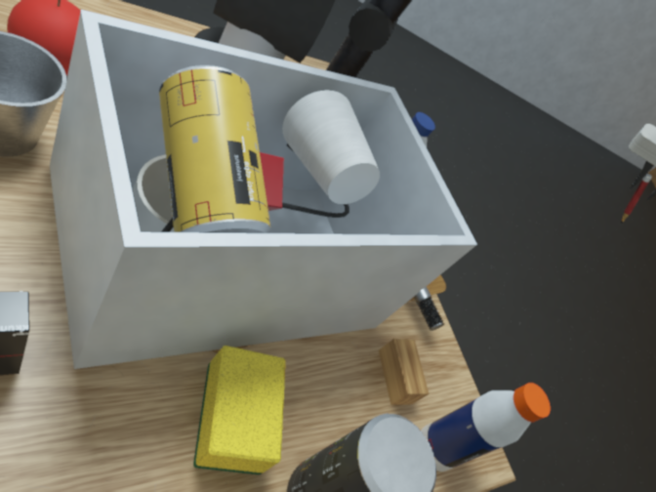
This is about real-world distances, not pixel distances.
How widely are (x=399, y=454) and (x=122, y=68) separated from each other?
14.14 inches

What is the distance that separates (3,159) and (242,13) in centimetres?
28.4

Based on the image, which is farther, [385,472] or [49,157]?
[49,157]

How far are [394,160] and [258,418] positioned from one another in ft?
0.94

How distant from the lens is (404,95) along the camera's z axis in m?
2.39

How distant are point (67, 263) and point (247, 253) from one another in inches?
6.90

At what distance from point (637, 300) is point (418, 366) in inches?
92.28

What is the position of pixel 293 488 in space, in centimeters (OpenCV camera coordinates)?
(-2.7, 19.4, 42.0)

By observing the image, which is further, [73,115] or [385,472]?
[73,115]

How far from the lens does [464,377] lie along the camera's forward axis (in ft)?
2.00

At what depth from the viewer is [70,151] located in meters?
0.41

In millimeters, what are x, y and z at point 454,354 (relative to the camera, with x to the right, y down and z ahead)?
(153, 131, 621)

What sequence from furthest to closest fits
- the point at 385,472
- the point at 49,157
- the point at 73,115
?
1. the point at 49,157
2. the point at 73,115
3. the point at 385,472

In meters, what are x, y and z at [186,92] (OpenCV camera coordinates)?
(-0.097, -0.106, 0.367)

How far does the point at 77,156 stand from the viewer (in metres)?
0.39

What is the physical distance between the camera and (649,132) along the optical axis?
662 millimetres

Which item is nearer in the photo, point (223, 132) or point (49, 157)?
point (223, 132)

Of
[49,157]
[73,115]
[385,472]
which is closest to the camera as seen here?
[385,472]

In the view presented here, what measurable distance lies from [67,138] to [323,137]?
205 mm

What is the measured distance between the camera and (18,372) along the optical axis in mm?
388

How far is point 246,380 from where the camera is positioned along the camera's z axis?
1.406 feet

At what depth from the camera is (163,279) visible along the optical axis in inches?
13.22

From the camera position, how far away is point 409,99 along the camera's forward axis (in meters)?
2.39
